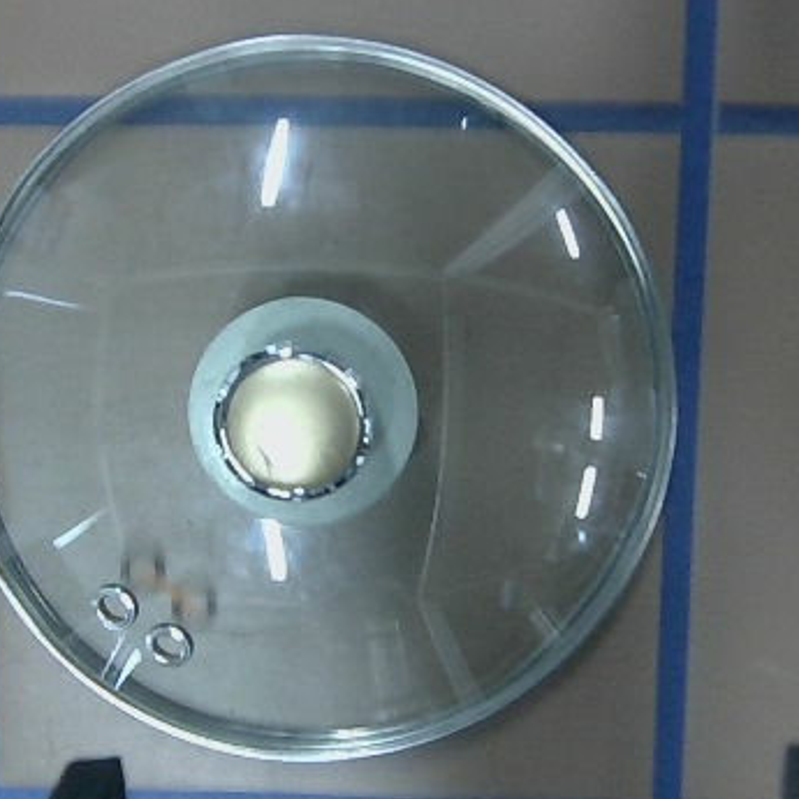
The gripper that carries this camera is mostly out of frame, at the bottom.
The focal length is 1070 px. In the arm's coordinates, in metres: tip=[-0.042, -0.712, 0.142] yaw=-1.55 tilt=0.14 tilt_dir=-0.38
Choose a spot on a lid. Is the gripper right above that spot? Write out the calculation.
Lid: at (380, 621)
Where the gripper would land: (374, 580)
Gap right in the picture: about 0.002 m
Gap up in the picture: about -0.014 m
Picture right, in the arm's axes = (cos(yaw), sin(yaw)) = (cos(-1.55), sin(-1.55)) = (0.021, -1.000)
Picture up, in the arm's axes = (-sin(yaw), cos(yaw)) = (1.000, 0.021)
Move = gap right * picture right + gap up * picture up = 0.002 * (0.021, -1.000) + (-0.014) * (1.000, 0.021) = (-0.014, -0.002) m
Target = tip + move = (-0.042, -0.712) + (-0.014, -0.002) = (-0.056, -0.714) m
Length of the move = sqrt((-0.014)^2 + (-0.002)^2) = 0.014 m
Lined up (within 0.02 m)? 0.014 < 0.02, so yes
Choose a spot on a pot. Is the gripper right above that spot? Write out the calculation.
Pot: at (79, 248)
Where the gripper would land: (374, 580)
Gap right in the picture: about -0.092 m
Gap up in the picture: about 0.109 m
Picture right, in the arm's axes = (cos(yaw), sin(yaw)) = (cos(-1.55), sin(-1.55)) = (0.021, -1.000)
Picture up, in the arm's axes = (-sin(yaw), cos(yaw)) = (1.000, 0.021)
Move = gap right * picture right + gap up * picture up = -0.092 * (0.021, -1.000) + 0.109 * (1.000, 0.021) = (0.107, 0.094) m
Target = tip + move = (-0.042, -0.712) + (0.107, 0.094) = (0.065, -0.618) m
Length of the move = sqrt(0.107^2 + 0.094^2) = 0.142 m
Lined up (within 0.02 m)? 0.142 >= 0.02, so no
